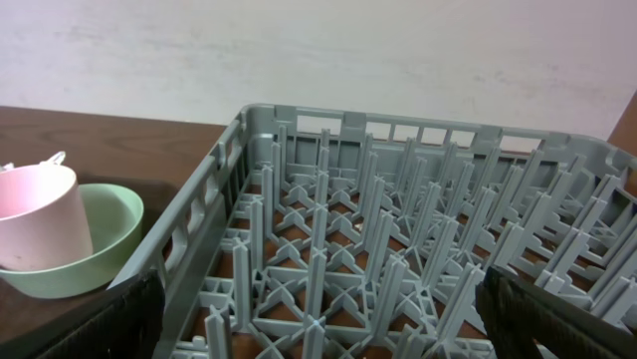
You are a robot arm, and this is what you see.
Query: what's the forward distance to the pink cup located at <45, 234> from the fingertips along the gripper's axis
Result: Approx. 5 in
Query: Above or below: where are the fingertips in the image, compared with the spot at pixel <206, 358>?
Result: Above
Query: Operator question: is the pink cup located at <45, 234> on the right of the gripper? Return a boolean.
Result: False
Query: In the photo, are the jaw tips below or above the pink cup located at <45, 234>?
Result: Below
